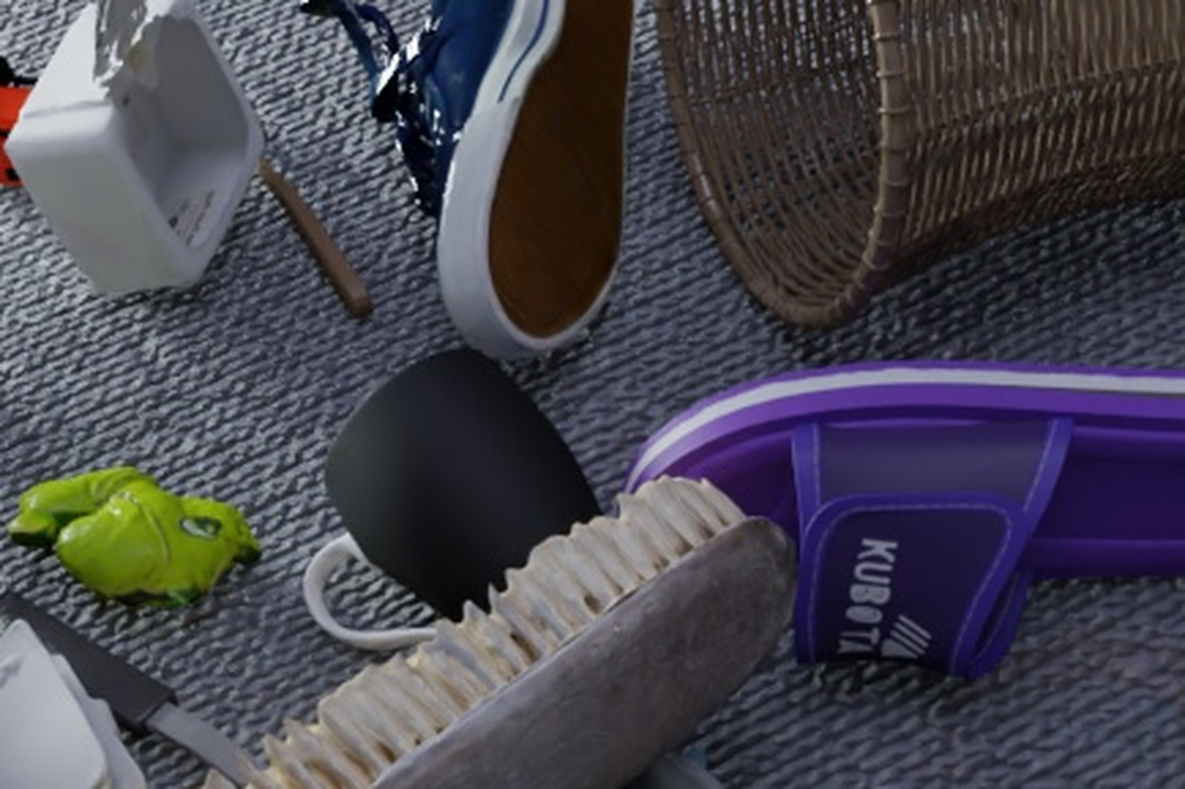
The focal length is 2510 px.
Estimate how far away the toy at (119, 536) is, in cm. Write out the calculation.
Opposite edges: (21, 495), (227, 571)
True size ≈ 8.7 cm
Apparent size = sqrt((227 - 21)^2 + (571 - 495)^2) = 220 px
Depth = focal length * true size / apparent size = 2510 * 8.7 / 220 = 99.3 cm
